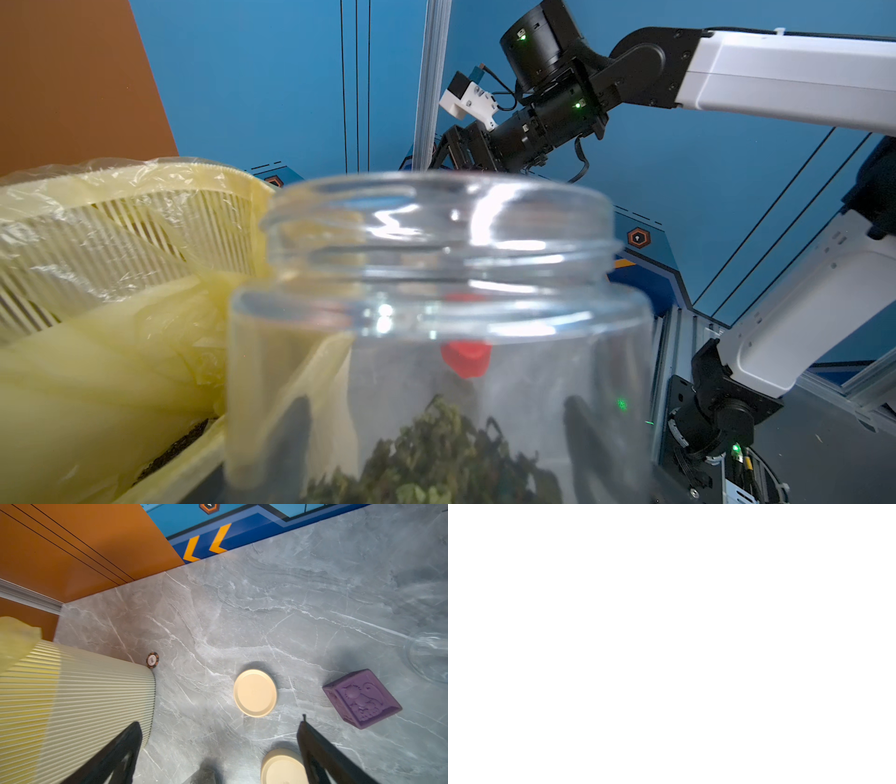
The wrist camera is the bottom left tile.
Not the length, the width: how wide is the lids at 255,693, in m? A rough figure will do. 0.08
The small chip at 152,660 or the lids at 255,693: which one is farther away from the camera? small chip
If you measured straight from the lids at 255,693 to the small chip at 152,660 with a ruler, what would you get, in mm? 276
